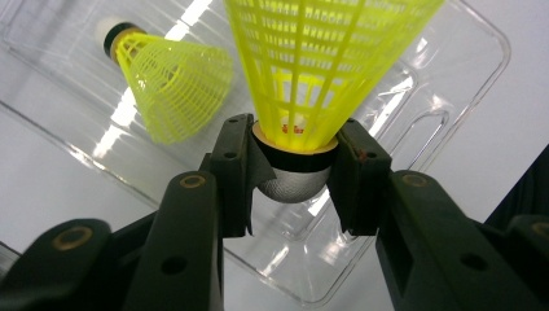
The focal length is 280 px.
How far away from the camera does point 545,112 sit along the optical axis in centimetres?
20.7

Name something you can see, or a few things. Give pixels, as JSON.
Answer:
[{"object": "yellow mesh shuttlecock", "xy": [320, 64]}]

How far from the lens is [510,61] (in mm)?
202

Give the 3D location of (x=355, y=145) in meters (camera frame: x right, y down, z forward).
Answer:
(0.027, -0.003, 0.091)

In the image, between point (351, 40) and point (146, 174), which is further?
point (146, 174)

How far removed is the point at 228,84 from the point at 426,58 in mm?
141

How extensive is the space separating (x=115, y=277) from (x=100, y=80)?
173 mm

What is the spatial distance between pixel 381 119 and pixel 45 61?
23.5 cm

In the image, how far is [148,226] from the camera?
0.072 meters

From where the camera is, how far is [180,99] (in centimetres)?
17.9

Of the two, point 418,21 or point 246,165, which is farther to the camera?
point 246,165

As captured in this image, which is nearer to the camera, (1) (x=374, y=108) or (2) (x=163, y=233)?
(2) (x=163, y=233)

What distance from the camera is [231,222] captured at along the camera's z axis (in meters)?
0.087

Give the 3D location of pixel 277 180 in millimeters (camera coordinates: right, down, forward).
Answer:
(2, 9, 98)

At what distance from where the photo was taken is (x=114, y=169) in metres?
0.197

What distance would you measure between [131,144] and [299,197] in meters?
0.146

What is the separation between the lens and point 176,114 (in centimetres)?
17.8

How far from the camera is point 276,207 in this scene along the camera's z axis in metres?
0.206
